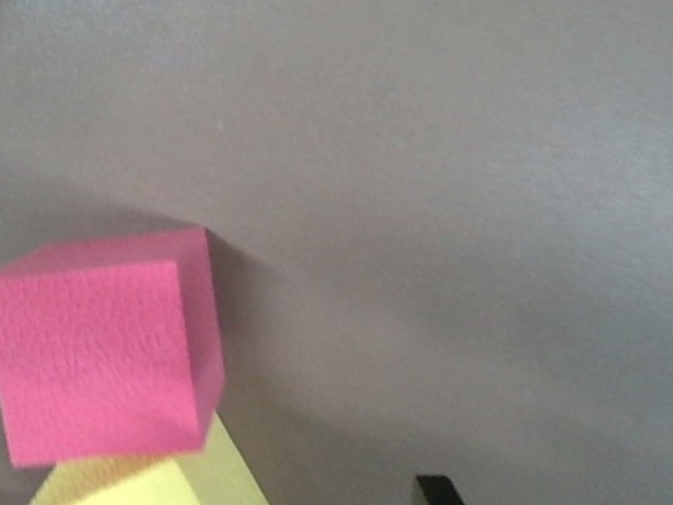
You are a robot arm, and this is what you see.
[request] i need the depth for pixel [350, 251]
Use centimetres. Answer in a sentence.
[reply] Pixel [350, 251] is at a depth of 26.0 cm.
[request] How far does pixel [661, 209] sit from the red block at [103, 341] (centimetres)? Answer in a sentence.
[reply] The 3D distance between the red block at [103, 341] and pixel [661, 209] comes to 19.6 cm.
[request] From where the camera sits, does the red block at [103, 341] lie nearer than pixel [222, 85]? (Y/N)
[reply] Y.
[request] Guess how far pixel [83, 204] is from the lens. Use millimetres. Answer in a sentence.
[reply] Seen from the camera, pixel [83, 204] lies at a depth of 251 mm.
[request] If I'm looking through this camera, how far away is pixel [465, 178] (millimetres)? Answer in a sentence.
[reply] The camera is separated from pixel [465, 178] by 257 mm.
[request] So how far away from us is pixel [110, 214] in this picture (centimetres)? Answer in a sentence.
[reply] Looking through the camera, pixel [110, 214] is about 25.2 cm away.
